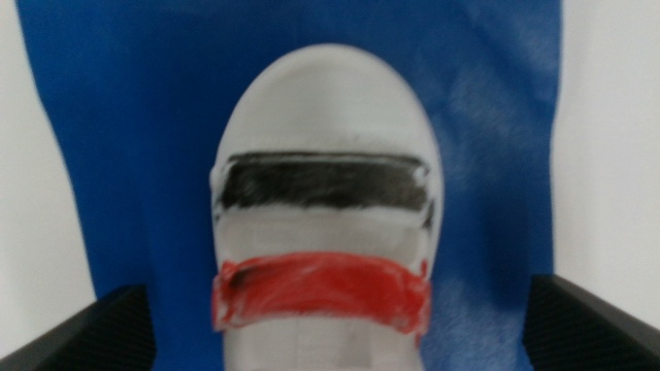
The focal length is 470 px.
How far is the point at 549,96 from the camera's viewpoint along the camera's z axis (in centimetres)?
12.0

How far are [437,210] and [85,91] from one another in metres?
0.097

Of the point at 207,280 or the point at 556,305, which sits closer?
the point at 556,305

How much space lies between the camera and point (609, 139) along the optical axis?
0.400 ft

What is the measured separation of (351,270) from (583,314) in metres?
0.049

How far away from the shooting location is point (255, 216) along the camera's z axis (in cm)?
10.5

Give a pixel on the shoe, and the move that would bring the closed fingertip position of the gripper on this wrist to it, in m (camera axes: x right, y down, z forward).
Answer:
(325,237), offset (-0.008, -0.020, -0.014)

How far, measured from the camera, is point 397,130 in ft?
0.355

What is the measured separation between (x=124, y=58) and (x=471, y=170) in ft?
0.311

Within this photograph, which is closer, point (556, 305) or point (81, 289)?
point (556, 305)

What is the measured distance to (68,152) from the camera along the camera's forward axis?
0.126 metres

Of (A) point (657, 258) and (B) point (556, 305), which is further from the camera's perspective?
(A) point (657, 258)

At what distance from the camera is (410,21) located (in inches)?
4.57

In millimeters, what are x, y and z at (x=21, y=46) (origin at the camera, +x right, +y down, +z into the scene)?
(-80, -36, 121)

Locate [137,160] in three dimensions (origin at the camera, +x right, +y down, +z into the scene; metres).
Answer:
(-0.052, -0.007, 0.125)

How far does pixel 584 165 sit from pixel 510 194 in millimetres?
21

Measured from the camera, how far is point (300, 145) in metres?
0.105

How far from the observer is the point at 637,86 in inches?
4.63

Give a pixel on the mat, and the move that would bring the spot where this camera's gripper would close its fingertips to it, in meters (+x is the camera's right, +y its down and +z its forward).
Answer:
(125, 103), offset (-0.060, -0.053, 0.003)
